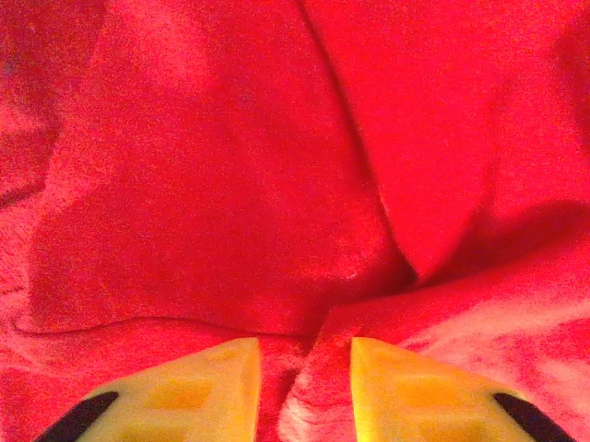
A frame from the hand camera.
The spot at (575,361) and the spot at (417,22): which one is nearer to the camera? the spot at (417,22)
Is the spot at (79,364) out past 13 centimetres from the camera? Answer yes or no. no
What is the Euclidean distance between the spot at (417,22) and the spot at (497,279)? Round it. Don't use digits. six centimetres
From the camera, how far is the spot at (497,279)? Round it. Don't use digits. nine centimetres
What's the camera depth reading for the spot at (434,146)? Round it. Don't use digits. nine centimetres
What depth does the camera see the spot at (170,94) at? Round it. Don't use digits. eight centimetres
